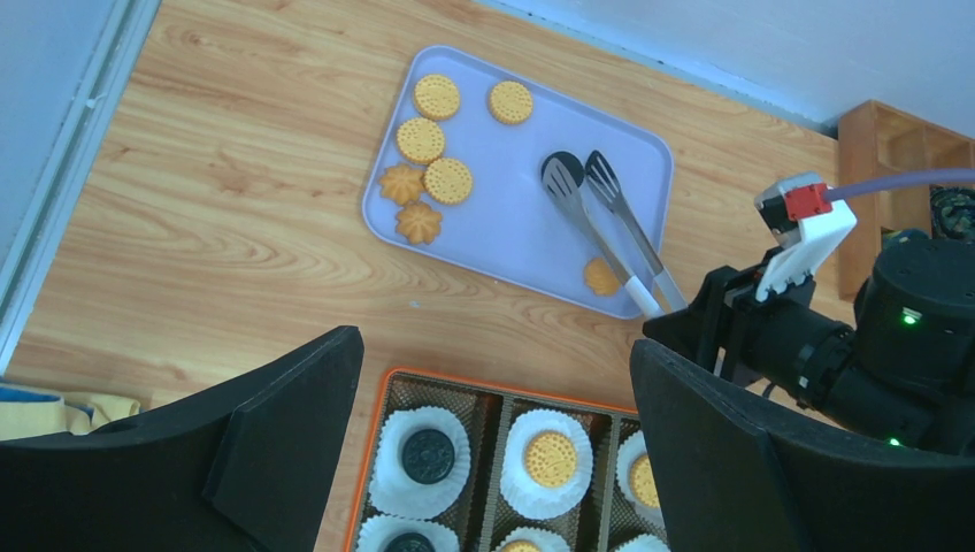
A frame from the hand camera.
### Would a small leftward shift of the gripper, as seen by the wrist camera, take it toward or away from the golden cookie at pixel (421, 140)?
toward

### Counting everything to the gripper's right as seen by the camera, is the golden cookie one of the things counted?
no

